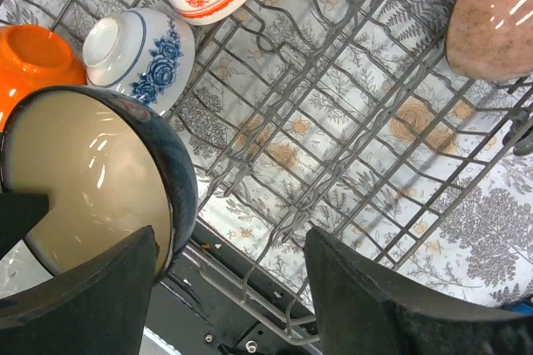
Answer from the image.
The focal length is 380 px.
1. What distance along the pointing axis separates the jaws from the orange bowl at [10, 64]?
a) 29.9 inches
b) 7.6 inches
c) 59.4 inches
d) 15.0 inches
b) 7.6 inches
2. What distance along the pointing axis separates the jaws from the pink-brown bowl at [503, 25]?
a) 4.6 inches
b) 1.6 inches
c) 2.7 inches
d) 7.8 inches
d) 7.8 inches
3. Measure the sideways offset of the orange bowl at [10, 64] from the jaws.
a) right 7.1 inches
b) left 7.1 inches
b) left 7.1 inches
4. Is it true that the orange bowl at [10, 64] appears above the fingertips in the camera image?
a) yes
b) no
a) yes
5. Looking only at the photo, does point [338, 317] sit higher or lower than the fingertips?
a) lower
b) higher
a) lower
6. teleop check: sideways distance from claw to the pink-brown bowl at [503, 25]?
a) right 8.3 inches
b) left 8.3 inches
a) right 8.3 inches
